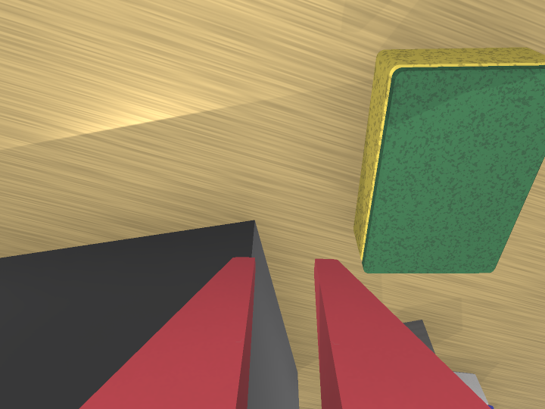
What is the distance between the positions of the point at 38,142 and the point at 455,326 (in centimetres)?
24.3

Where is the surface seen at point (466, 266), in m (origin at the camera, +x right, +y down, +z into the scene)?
(0.082, 0.026, 0.158)

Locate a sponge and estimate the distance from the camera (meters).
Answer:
[448, 157], 0.129 meters

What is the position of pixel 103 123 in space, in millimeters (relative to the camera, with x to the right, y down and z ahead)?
(-70, -33, 156)

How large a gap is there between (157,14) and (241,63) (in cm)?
3.3

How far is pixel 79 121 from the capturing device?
0.156m

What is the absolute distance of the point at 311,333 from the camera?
0.768 feet

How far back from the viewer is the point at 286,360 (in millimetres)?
215

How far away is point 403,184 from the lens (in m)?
0.135

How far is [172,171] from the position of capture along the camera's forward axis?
0.554 feet

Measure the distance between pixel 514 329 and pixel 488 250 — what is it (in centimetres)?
11.3

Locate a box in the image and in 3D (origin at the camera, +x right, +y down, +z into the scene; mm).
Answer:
(119, 307), at (-62, 42, 152)

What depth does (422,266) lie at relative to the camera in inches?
6.24

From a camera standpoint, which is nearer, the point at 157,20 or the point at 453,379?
the point at 453,379

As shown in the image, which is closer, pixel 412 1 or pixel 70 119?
pixel 412 1

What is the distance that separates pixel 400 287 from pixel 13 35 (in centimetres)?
21.0

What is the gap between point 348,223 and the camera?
7.25 inches

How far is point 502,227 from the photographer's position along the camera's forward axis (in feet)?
0.479

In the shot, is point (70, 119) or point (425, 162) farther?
point (70, 119)
